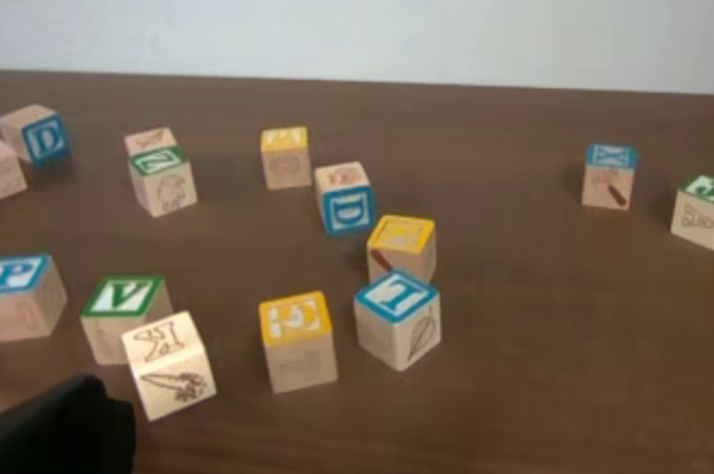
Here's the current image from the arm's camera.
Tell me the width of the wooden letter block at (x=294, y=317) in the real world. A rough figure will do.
roughly 3 cm
